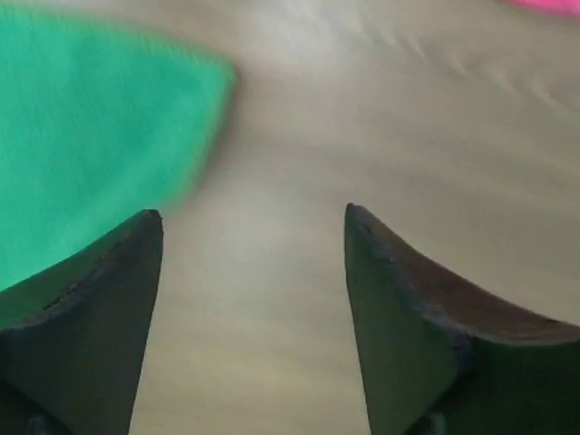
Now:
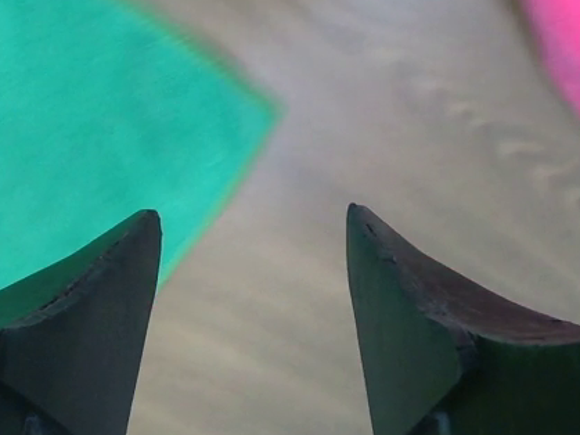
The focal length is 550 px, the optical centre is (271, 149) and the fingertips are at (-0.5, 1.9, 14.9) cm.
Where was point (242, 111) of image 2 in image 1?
[195, 90]
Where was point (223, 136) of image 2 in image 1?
[182, 118]
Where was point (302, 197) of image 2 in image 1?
[273, 163]
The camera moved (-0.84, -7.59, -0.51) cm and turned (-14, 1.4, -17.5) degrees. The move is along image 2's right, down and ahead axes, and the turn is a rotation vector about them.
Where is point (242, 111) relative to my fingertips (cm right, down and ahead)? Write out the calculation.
Same point in image 1: (195, 90)
Lens distortion: small
Without the rotation = (195, 90) rotated by (14, -1.4, 17.5) degrees = (220, -75)
Disparity in y = -75 - 111 = -186 px
Pixels from centre = -75 - 149 = -224 px
Depth = (focal length × move down - pixels from centre × move ahead) / disparity = (550 × (-7.59) - (-224) × (-0.51)) / (-186) = (-4174.5 - 114.24) / (-186) = -4288.74 / (-186) = 23.1 cm
Right of the camera = (x - centre x) × depth / focal length = (242 - 271) × 23.1 / 550 = -1.2 cm
Down from the camera = (y - centre y) × depth / focal length = (111 - 149) × 23.1 / 550 = -1.6 cm
Offset = (right, down, depth) - fingertips = (-1.2, -1.6, 23.1) - (-0.5, 1.9, 14.9) = (-0.7, -3.5, 8.2) cm
Between the fingers? no
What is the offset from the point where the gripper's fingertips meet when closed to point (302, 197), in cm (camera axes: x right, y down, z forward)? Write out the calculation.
Same point in image 1: (273, 163)
Lens distortion: small
Without the rotation = (273, 163) rotated by (14, -1.4, 17.5) degrees = (276, 27)
Disparity in y = 27 - 197 = -170 px
Pixels from centre = 27 - 149 = -122 px
Depth = (focal length × move down - pixels from centre × move ahead) / disparity = (550 × (-7.59) - (-122) × (-0.51)) / (-170) = (-4174.5 - 62.22) / (-170) = -4236.72 / (-170) = 24.9 cm
Right of the camera = (x - centre x) × depth / focal length = (302 - 271) × 24.9 / 550 = 1.4 cm
Down from the camera = (y - centre y) × depth / focal length = (197 - 149) × 24.9 / 550 = 2.2 cm
Offset = (right, down, depth) - fingertips = (1.4, 2.2, 24.9) - (-0.5, 1.9, 14.9) = (1.9, 0.3, 10.0) cm
Between the fingers? no
